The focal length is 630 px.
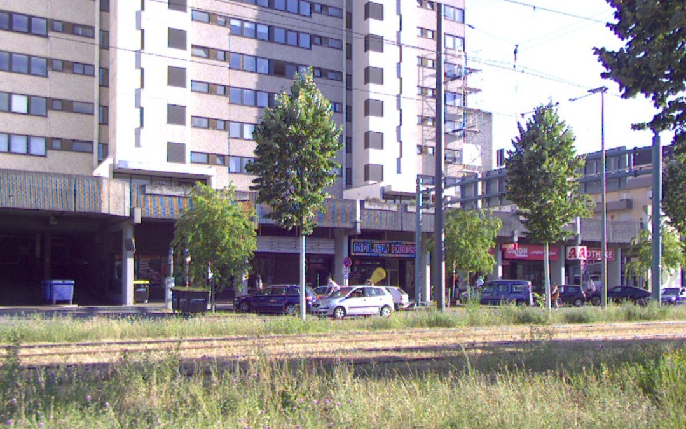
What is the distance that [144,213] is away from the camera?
39.6 meters

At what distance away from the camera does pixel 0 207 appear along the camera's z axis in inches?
1400

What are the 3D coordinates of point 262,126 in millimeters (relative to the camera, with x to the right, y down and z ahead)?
(-2259, -2342, 17549)

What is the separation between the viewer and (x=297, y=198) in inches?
674

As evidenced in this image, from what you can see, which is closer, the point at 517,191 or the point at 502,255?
the point at 517,191

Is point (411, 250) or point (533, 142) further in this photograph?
point (411, 250)

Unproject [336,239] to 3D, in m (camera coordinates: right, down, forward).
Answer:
(-0.57, 1.69, 43.44)

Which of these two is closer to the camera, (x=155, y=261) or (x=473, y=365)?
(x=473, y=365)

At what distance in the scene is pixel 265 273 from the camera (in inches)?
1814

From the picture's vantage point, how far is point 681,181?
2848 centimetres

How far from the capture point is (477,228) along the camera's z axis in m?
40.1

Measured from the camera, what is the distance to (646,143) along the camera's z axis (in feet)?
89.1

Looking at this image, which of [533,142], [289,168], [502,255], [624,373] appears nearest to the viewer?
[624,373]

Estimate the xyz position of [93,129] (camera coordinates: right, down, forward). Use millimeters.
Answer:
(-18606, -6074, 45603)

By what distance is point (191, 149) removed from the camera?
49940mm

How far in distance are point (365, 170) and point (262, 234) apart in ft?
58.6

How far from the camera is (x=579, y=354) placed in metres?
9.29

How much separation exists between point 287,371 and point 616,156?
25.2m

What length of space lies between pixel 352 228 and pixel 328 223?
3.06 meters

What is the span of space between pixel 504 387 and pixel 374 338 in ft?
18.9

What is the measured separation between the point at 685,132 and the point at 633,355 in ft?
10.2

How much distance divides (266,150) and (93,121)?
33.1 meters

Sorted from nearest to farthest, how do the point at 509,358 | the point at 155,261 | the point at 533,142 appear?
1. the point at 509,358
2. the point at 533,142
3. the point at 155,261
